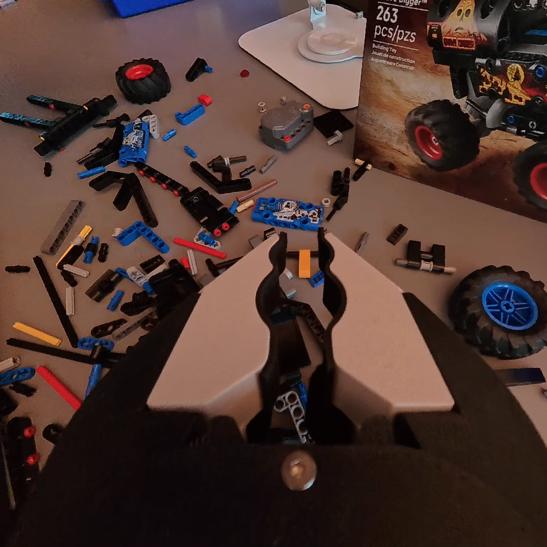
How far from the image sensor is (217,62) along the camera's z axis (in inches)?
15.20

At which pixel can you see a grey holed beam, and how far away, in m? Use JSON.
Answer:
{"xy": [293, 404], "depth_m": 0.173}

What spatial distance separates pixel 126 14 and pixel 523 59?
0.567 meters

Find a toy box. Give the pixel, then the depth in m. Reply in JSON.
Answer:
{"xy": [505, 61], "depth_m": 0.150}

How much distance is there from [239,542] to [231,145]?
312mm

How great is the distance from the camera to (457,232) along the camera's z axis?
0.219 metres

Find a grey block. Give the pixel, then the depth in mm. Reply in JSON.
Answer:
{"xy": [285, 124], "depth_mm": 272}

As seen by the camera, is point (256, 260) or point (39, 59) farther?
point (39, 59)

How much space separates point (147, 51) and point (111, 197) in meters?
0.271

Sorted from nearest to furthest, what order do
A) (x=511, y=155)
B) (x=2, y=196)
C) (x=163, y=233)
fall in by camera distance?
(x=511, y=155), (x=163, y=233), (x=2, y=196)

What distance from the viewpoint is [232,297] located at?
9.4 centimetres

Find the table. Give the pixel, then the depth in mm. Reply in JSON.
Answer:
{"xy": [447, 215], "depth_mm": 228}

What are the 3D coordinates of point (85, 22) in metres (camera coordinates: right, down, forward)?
(-0.289, -0.396, 0.488)

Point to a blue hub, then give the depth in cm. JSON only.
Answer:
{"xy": [507, 309], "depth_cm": 16.6}

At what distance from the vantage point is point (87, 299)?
0.784 ft

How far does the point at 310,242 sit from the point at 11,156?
331 mm

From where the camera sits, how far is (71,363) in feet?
0.710

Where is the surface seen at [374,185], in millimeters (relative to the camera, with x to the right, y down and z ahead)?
(91, -78, 254)

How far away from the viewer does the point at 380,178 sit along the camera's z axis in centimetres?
25.6

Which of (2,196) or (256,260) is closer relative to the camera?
(256,260)

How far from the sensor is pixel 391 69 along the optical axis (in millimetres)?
189

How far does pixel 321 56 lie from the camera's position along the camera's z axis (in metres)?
0.349
